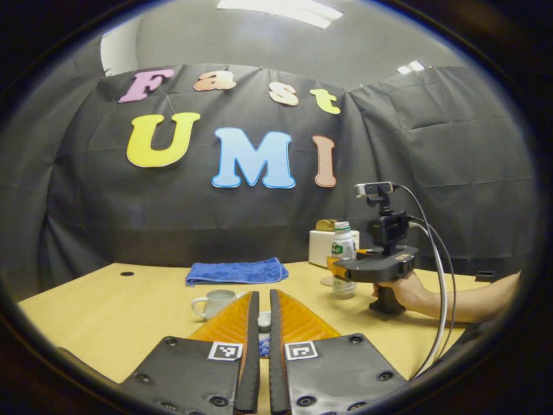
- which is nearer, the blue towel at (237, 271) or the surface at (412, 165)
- The blue towel at (237, 271)
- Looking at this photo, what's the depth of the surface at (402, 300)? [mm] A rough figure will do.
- 225 millimeters
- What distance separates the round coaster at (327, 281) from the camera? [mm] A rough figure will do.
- 555 millimeters
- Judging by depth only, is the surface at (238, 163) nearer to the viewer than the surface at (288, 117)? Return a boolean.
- True
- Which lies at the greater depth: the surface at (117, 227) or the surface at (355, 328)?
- The surface at (117, 227)
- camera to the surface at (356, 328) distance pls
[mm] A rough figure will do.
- 263 millimeters
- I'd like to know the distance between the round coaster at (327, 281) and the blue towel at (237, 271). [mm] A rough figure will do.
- 315 millimeters
